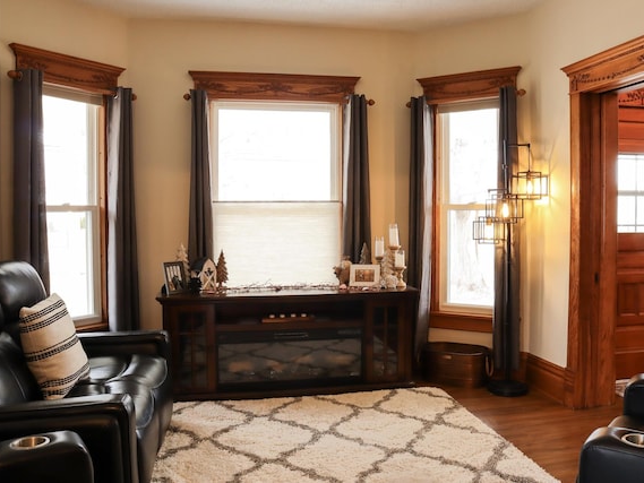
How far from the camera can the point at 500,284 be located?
4544mm

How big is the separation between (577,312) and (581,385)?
490mm

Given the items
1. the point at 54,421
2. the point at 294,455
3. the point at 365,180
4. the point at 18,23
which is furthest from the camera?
the point at 365,180

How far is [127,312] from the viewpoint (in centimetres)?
455

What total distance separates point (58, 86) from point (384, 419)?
3.15 meters

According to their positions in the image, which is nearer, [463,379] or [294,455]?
[294,455]

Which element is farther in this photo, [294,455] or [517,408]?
[517,408]

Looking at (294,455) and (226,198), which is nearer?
(294,455)

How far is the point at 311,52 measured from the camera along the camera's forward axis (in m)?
4.93

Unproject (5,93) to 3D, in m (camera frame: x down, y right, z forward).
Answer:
(-0.96, -2.05, 4.01)

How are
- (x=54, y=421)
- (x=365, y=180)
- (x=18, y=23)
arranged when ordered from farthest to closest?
(x=365, y=180) > (x=18, y=23) > (x=54, y=421)

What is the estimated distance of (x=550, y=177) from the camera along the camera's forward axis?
4354mm

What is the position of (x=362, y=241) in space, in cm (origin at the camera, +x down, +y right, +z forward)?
(0, 33, 489)

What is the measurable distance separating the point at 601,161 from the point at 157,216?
3.25 meters

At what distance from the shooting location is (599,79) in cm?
379

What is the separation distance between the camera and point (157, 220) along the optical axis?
480 centimetres

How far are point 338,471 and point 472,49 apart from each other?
3.39 meters

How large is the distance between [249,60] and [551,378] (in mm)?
3312

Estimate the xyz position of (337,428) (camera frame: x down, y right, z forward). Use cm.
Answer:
(113, 10, 369)

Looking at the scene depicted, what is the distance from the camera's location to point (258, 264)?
487cm

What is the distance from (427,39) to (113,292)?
10.4ft

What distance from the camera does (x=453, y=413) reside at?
395 cm

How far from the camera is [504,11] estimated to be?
4.59 meters
